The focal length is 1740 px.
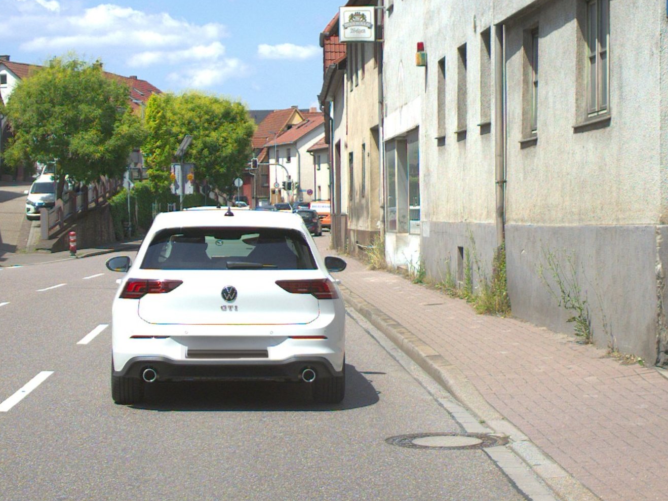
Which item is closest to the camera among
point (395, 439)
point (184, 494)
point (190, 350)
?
point (184, 494)

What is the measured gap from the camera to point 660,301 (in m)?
13.6

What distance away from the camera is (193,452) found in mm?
10570

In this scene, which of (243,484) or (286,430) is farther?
(286,430)

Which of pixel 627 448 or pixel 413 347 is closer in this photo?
pixel 627 448

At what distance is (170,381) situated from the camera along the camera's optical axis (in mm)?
12156

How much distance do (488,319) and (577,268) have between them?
133 inches

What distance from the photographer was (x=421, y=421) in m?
12.3

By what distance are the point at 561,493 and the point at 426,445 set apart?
6.45 feet

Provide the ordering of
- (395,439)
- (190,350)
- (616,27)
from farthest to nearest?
(616,27)
(190,350)
(395,439)

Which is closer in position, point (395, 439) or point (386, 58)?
point (395, 439)

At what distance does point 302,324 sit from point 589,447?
244 centimetres

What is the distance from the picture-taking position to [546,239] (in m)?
18.2

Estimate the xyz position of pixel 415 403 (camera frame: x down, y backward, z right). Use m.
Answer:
(1.17, -13.40, 0.62)

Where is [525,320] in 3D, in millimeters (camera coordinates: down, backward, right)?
(779, -19433, 2137)

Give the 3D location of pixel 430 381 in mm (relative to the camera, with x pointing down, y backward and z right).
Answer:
(1133, -15137, 838)

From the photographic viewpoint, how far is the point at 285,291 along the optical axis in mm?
12160

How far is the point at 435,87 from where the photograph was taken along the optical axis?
29031 mm

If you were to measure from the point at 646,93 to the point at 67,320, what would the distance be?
402 inches

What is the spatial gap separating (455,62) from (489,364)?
12106 millimetres

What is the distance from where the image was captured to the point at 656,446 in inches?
412

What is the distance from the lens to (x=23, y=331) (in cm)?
2020

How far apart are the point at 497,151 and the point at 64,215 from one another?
41.2 m
